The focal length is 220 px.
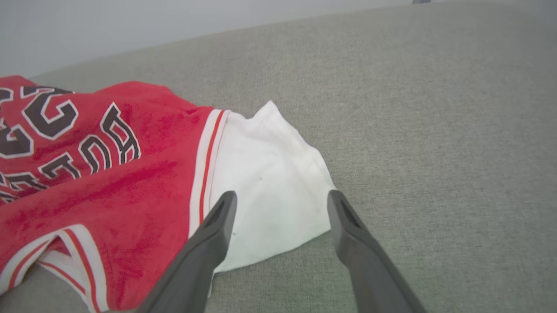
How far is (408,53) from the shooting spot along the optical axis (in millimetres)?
254

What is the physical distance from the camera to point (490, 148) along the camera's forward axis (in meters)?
0.177

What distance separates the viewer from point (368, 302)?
0.063 meters

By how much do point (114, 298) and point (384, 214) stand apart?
0.213m

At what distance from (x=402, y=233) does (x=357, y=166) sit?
5.8 cm

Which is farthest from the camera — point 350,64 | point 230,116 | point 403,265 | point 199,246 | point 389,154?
point 350,64

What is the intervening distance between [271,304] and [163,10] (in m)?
0.575

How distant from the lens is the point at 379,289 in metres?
0.062

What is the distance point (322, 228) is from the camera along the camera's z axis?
0.167 meters

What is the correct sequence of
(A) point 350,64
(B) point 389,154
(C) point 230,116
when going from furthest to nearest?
(A) point 350,64 > (C) point 230,116 > (B) point 389,154

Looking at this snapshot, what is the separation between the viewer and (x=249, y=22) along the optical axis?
497 mm

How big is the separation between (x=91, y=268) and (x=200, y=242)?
159 mm

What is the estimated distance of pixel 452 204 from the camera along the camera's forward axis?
0.527 feet

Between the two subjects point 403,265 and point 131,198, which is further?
point 131,198

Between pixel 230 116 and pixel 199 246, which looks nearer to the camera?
pixel 199 246

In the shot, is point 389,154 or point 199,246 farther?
point 389,154

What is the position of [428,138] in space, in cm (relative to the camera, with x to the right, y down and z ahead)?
(12.7, -1.5, 19.0)

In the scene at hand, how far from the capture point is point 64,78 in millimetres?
359

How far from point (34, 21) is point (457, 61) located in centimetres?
80.1

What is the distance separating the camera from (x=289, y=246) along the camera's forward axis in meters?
0.165

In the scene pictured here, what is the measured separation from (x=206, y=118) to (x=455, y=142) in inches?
8.70

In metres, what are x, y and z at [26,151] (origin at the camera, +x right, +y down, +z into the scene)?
(-0.229, -0.005, 0.192)

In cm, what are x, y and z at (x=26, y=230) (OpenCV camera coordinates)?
(-22.7, 6.6, 18.8)
